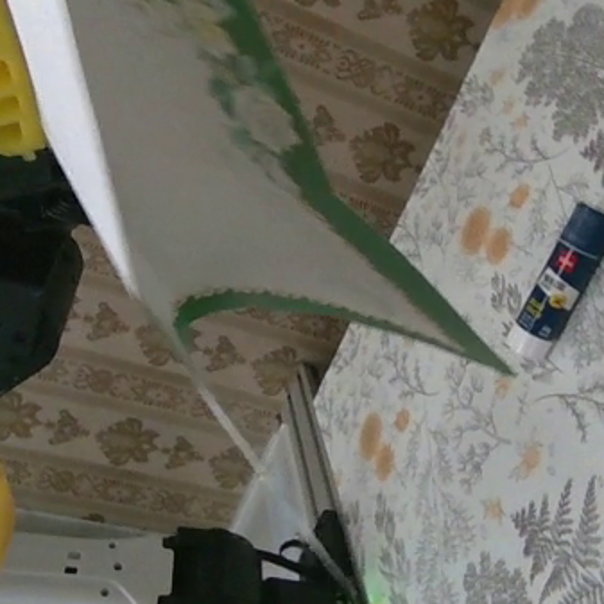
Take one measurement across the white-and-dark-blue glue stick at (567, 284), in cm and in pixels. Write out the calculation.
Physical size ≈ 2.5 cm
Endpoints: (542, 271), (581, 292)
Apparent size = √((581 − 542)² + (292 − 271)²) = 44 px
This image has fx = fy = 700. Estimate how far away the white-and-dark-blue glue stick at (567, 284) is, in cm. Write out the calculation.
Depth = focal length × physical size ÷ apparent size = 700 × 2.5 ÷ 44 = 39.8 cm
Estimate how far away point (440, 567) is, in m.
0.456
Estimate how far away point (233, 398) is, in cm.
81.6
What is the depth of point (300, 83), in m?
0.707
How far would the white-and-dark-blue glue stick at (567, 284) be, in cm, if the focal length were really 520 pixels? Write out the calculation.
Depth = focal length × physical size ÷ apparent size = 520 × 2.5 ÷ 44 = 29.5 cm
